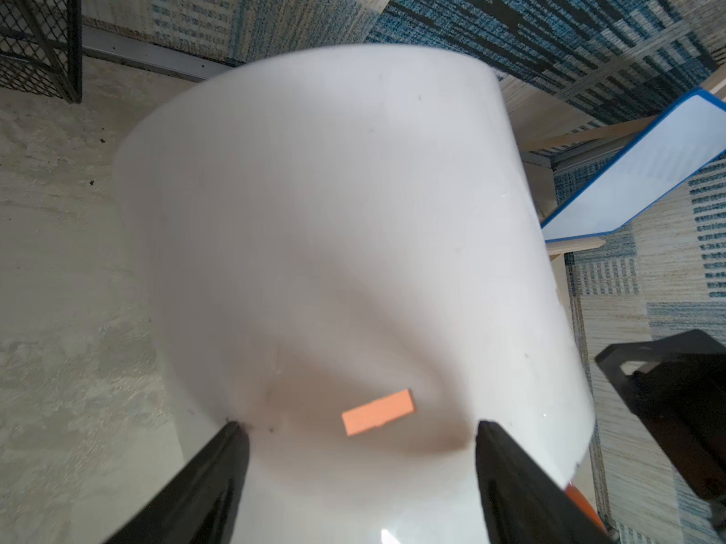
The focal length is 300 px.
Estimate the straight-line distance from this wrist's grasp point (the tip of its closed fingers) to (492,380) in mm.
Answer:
47

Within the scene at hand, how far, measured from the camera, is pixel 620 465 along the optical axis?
2.014 ft

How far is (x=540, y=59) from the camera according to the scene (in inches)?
15.00

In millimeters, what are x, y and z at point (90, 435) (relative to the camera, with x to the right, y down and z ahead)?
(-208, 117, 237)

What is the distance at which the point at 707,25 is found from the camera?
34.6 centimetres

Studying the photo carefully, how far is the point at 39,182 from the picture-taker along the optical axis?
0.235 m

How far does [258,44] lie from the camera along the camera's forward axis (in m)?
0.315

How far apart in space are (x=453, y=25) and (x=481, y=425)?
374mm

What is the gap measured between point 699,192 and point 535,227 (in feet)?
2.063

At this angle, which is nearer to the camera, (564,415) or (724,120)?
(564,415)

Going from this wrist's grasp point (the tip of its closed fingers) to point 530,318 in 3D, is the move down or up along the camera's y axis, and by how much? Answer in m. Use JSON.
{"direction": "up", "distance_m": 0.031}

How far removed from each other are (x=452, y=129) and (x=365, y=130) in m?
0.034

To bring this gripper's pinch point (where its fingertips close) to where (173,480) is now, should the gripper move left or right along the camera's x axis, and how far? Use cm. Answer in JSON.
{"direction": "left", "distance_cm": 4.5}

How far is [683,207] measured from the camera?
0.524 meters

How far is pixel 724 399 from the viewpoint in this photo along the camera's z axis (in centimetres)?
18.9

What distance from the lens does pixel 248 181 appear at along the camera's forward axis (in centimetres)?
9.6

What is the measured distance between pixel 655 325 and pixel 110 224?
0.826 metres

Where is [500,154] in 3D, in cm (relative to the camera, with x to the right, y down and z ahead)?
(5.5, -4.4, 12.0)

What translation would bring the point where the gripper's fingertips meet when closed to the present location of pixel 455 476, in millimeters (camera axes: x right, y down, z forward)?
(30, 16, 7)

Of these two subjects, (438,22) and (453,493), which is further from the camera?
(438,22)

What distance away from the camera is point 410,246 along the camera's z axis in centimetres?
10.2

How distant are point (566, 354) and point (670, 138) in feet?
1.209

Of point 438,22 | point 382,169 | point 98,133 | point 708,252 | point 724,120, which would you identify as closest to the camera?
point 382,169

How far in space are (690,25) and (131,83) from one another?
0.609 meters

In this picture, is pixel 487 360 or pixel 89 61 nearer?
pixel 487 360

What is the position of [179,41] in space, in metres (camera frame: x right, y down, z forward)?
(-0.183, -0.216, 0.300)

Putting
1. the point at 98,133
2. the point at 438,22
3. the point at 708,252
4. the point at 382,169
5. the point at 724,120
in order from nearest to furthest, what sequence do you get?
the point at 382,169, the point at 98,133, the point at 438,22, the point at 724,120, the point at 708,252
